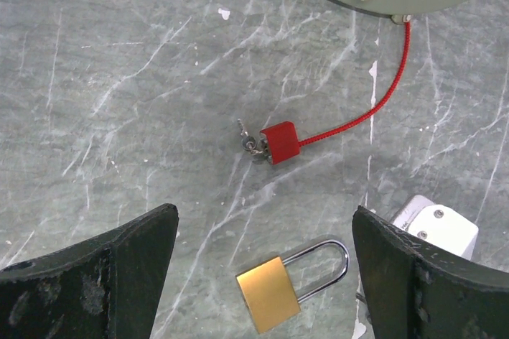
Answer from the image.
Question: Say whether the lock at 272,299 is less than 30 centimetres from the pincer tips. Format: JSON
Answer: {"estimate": true}

